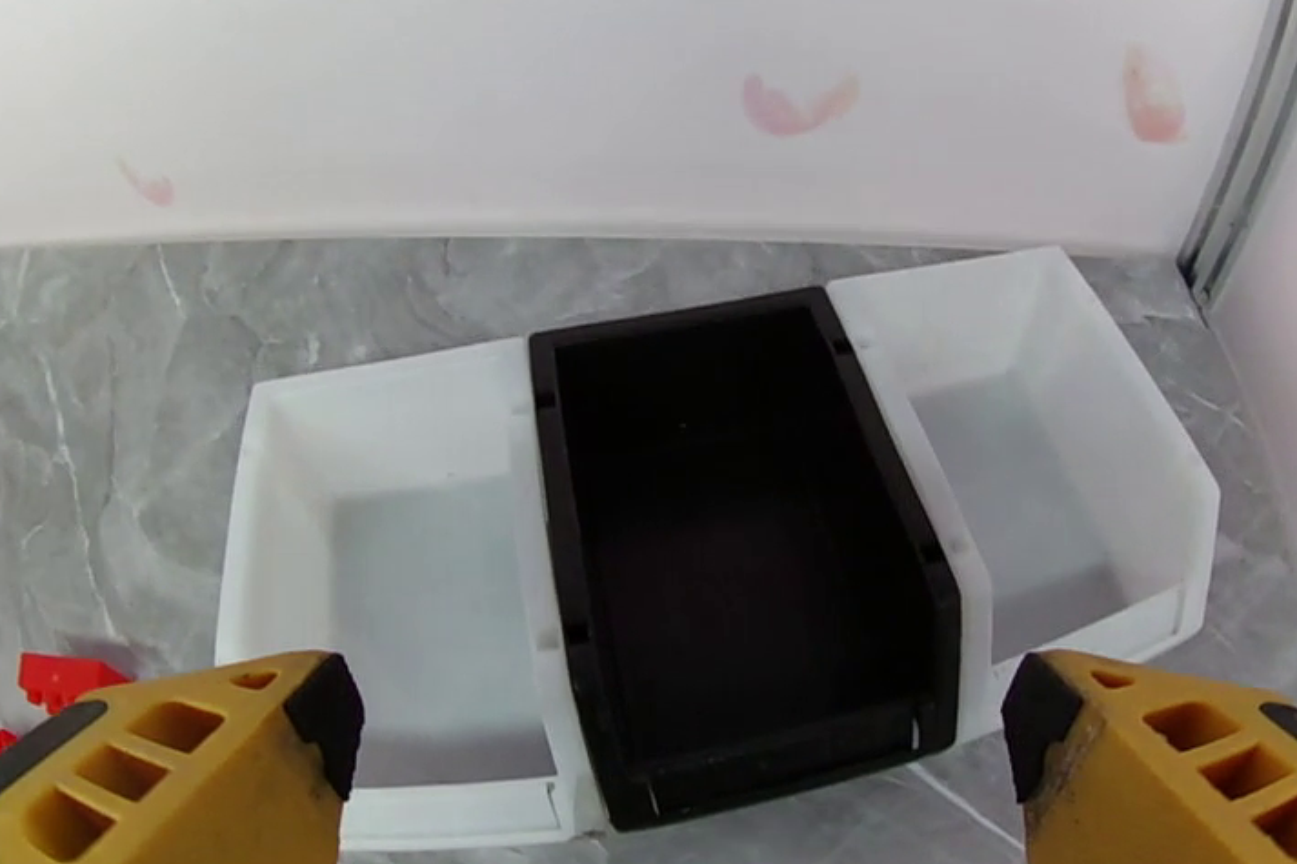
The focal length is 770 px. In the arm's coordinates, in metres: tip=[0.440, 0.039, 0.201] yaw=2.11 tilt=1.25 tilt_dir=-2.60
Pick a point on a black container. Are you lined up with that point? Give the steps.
Black container: pixel (759, 593)
Where the gripper would land, going straight down: (695, 839)
Error right in the picture ≈ 0.027 m
Error up in the picture ≈ 0.100 m
Picture right, in the arm's axes = (cos(yaw), sin(yaw)) = (cos(2.11), sin(2.11)) = (-0.513, 0.858)
Picture up, in the arm's axes = (-sin(yaw), cos(yaw)) = (-0.858, -0.513)
Move = error right × picture right + error up × picture up = 0.027 × (-0.513, 0.858) + 0.100 × (-0.858, -0.513) = (-0.100, -0.028) m
Goal = tip + move = (0.440, 0.039) + (-0.100, -0.028) = (0.340, 0.011) m
Distance to move = √((-0.100)² + (-0.028)²) = 0.104 m
Lined up (within 0.02 m)? 0.104 ≥ 0.02, so no
